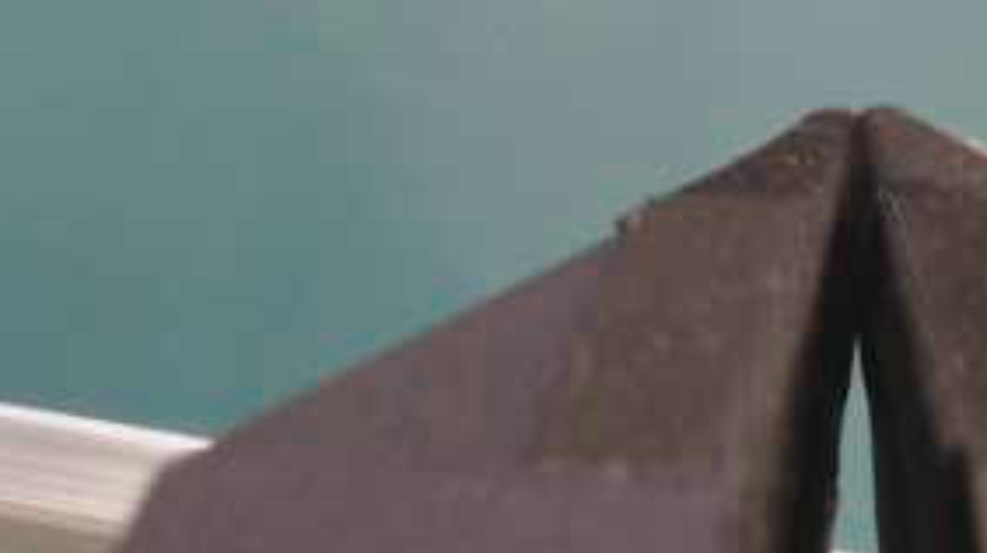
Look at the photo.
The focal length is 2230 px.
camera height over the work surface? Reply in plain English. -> The camera is at 26.1 centimetres.
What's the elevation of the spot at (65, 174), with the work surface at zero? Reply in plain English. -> It's 0.0 centimetres up.
